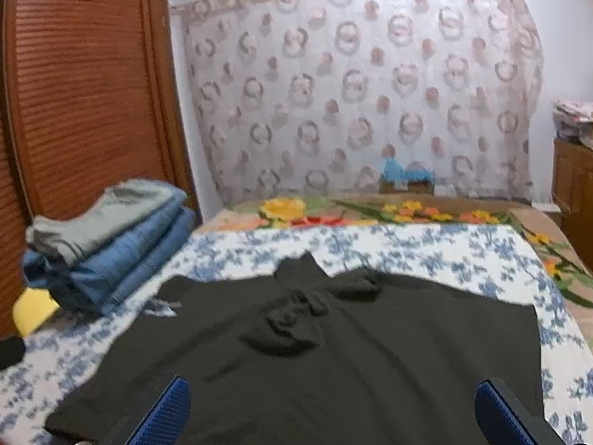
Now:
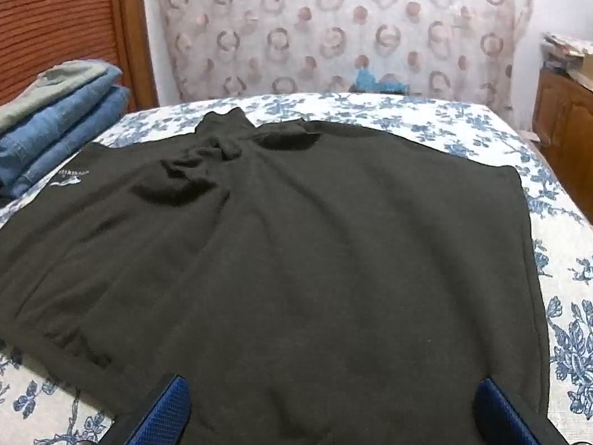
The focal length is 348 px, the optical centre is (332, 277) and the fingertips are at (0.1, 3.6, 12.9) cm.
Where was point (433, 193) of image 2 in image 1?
[473, 343]
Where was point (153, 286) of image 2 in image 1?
[292, 428]
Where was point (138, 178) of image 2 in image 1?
[243, 327]
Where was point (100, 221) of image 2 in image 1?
[221, 365]
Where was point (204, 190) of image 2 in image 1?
[307, 347]
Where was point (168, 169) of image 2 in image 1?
[274, 328]
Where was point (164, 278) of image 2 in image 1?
[298, 422]
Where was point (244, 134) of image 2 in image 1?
[321, 284]
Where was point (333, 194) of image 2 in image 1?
[402, 349]
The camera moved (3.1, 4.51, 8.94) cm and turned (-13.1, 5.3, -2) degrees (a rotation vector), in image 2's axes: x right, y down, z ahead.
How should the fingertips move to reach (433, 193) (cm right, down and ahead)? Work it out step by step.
Same point in image 1: (473, 343)
Lens distortion: too large to triangulate
Depth by eye: about 20.0 cm
Right of the camera: about 6.2 cm
Down from the camera: about -5.1 cm
Offset = (right, down, depth) - fingertips = (6.2, -5.1, 20.0) - (0.1, 3.6, 12.9) = (6.1, -8.7, 7.1) cm
Between the fingers? no
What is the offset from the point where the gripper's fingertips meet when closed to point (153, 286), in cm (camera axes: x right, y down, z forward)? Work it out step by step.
Same point in image 1: (292, 428)
Lens distortion: too large to triangulate
Depth by eye: about 14.6 cm
Right of the camera: about -8.3 cm
Down from the camera: about 0.4 cm
Offset = (right, down, depth) - fingertips = (-8.3, 0.4, 14.6) - (0.1, 3.6, 12.9) = (-8.4, -3.2, 1.7) cm
Between the fingers? no
